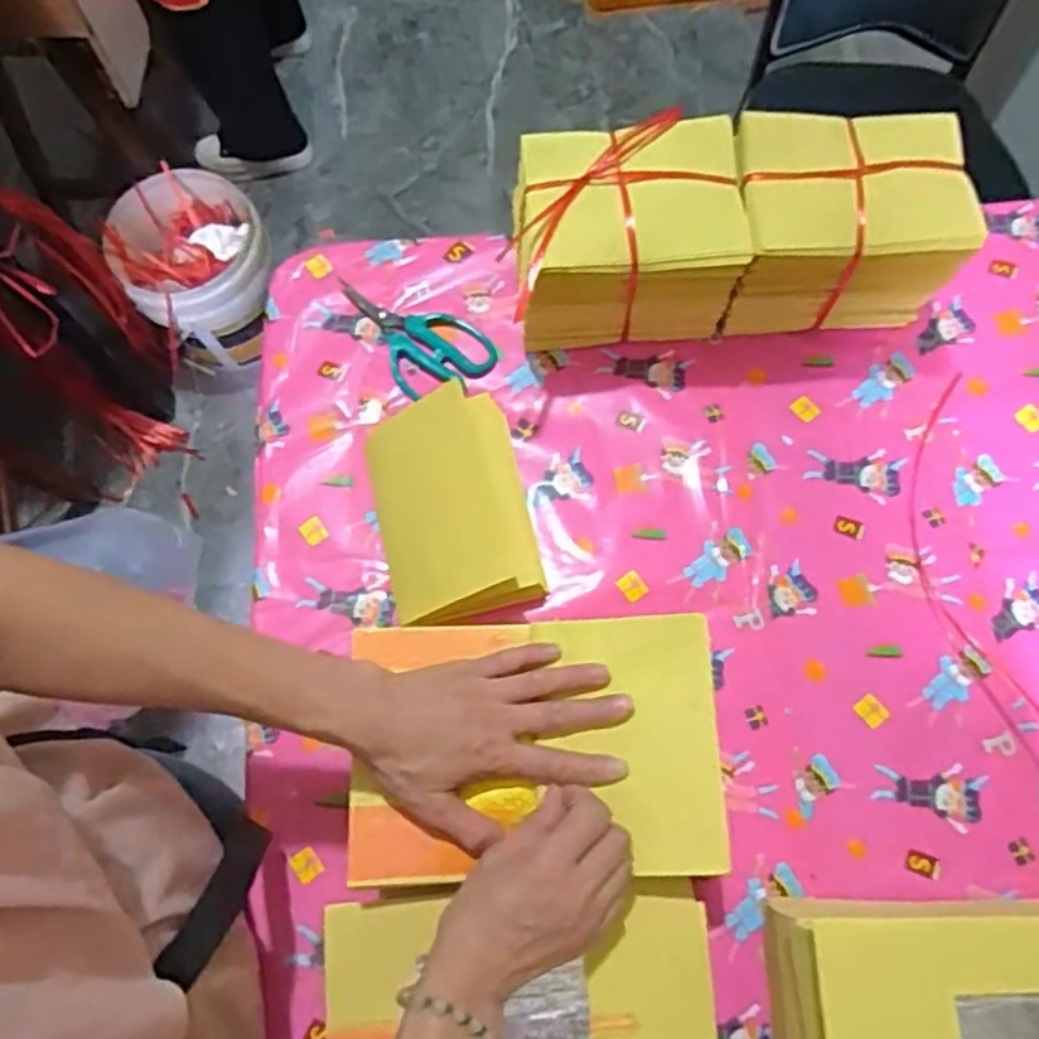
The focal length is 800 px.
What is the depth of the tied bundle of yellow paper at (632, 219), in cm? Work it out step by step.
Edge pixels: (512, 237), (751, 237)
True size: about 19.1 cm
Size in the image = 751 - 512 = 239 px
Distance from the camera = focal length * true size / size in the image = 800 * 19.1 / 239 = 63.9 cm
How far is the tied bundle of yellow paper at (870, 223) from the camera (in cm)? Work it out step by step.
Edge pixels: (748, 222), (984, 222)
True size: about 18.9 cm
Size in the image = 984 - 748 = 236 px
Distance from the camera = focal length * true size / size in the image = 800 * 18.9 / 236 = 64.1 cm
